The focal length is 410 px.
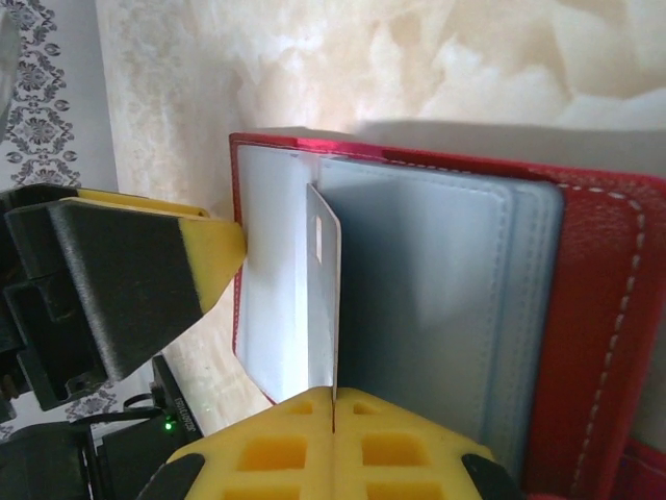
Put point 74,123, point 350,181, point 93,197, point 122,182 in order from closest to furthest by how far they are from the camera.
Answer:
point 350,181 < point 93,197 < point 122,182 < point 74,123

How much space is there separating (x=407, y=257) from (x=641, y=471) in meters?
0.055

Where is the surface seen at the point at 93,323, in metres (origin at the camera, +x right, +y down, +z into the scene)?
(-0.075, 0.022, 0.127)

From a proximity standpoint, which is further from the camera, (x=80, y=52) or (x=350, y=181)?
(x=80, y=52)

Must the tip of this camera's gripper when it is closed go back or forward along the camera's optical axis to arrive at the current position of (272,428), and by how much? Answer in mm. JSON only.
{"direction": "back", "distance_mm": 22}

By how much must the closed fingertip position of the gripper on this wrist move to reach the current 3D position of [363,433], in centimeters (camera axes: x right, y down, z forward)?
(0.5, -0.5, -2.3)

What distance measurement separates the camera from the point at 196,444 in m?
0.067

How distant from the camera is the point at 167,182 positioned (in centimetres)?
28.8

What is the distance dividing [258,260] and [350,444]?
0.351ft

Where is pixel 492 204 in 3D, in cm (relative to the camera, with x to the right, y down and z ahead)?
(2.9, -0.9, 7.4)

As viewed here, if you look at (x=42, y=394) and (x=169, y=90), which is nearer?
(x=42, y=394)

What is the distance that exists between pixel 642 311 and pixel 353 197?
0.066 metres

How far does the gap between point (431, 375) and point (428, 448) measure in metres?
0.028

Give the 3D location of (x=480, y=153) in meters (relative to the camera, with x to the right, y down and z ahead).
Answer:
(0.029, -0.020, 0.080)

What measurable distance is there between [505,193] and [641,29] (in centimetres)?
2.8

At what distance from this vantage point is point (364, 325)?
4.33 inches

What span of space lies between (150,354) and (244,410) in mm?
109

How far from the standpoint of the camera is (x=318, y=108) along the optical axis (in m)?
0.122

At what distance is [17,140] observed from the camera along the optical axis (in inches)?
18.62

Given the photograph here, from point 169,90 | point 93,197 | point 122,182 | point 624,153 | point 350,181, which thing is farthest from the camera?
point 122,182

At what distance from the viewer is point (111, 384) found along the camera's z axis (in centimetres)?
64.2

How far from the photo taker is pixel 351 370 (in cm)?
11.7

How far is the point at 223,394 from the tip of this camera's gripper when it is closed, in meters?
0.187

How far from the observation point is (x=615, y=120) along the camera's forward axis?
0.060 meters

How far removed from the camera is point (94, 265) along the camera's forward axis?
123 mm

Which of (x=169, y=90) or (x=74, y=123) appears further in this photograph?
(x=74, y=123)

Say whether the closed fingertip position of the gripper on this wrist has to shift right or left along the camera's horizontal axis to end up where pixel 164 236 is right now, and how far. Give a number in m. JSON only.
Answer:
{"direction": "left", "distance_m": 0.056}
